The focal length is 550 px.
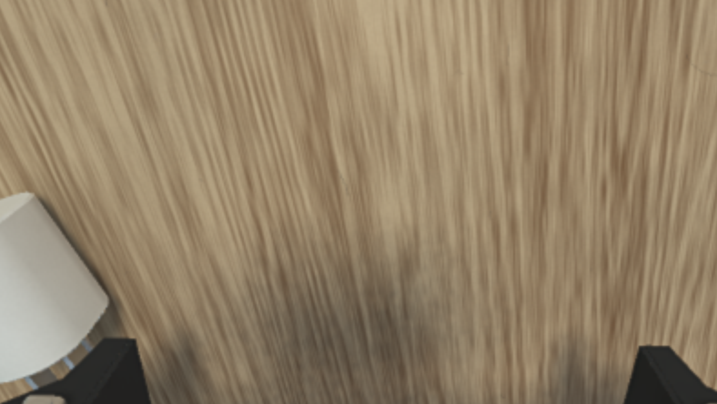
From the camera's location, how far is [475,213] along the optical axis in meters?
0.15

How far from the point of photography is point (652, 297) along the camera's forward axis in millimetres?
157

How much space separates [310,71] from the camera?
0.438 feet

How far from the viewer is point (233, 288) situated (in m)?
0.16

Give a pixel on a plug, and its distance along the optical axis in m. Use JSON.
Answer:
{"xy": [6, 290], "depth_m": 0.129}

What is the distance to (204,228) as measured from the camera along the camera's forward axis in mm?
153

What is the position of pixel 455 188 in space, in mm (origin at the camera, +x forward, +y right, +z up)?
(145, 26, 4)

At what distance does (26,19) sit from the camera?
13.2 cm

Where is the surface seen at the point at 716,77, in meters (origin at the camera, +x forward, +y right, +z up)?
(0.129, 0.088, 0.031)

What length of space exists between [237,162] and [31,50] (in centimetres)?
5.1

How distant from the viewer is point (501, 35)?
0.418ft

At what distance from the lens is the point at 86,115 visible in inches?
5.54
